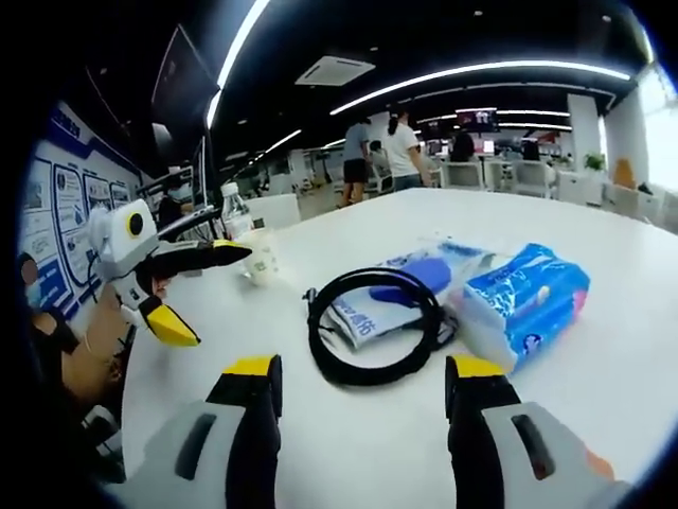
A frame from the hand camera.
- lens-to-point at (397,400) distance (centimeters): 14.8
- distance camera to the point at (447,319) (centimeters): 20.0
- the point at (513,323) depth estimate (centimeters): 12.8
